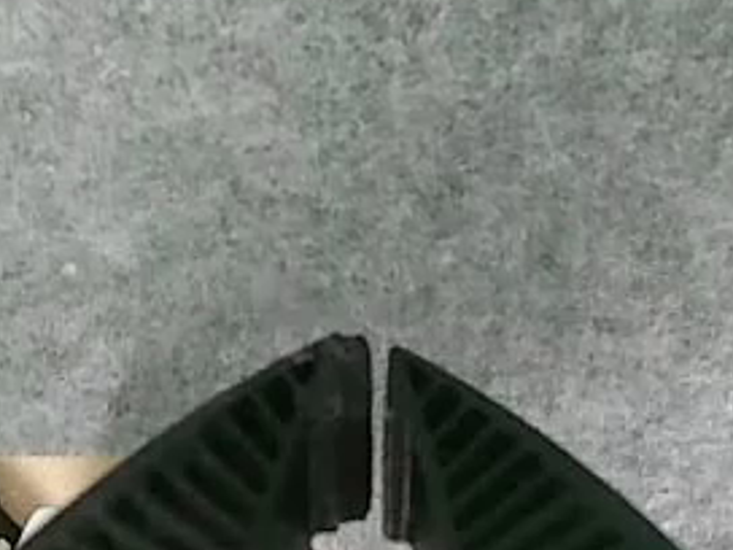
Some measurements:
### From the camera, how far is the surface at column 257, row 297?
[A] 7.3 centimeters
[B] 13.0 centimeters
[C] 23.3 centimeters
C

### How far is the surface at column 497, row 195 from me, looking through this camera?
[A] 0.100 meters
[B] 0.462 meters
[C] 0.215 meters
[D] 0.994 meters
C

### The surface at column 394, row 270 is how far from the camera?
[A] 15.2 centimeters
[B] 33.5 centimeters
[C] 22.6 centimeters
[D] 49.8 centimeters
C

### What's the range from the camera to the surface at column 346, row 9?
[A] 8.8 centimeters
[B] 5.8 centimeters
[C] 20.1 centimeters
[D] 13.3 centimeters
C

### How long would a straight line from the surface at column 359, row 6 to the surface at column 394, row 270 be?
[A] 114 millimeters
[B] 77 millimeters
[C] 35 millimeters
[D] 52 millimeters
D

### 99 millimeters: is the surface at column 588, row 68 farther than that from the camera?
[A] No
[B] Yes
B

